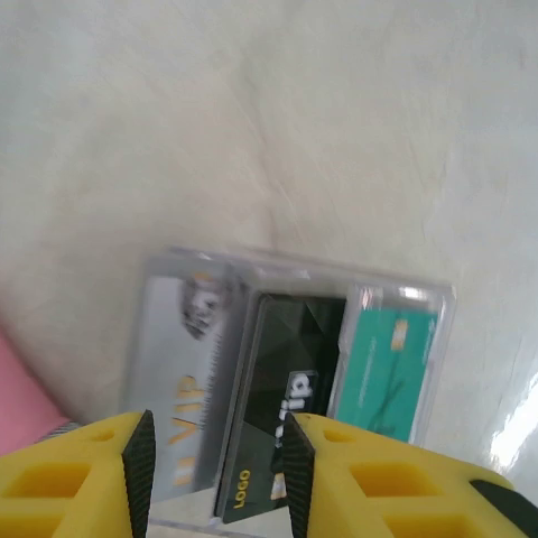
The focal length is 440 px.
Suppose a straight sweep across the picture passes the silver card located at <183, 370> and then the teal card located at <385, 370>. Does it end on the left or right side?
Right
Suppose a light puff of air blows the teal card located at <385, 370> slightly toward the camera's left. Do the teal card located at <385, 370> and the silver card located at <183, 370> end up further apart or closer together?
Closer together
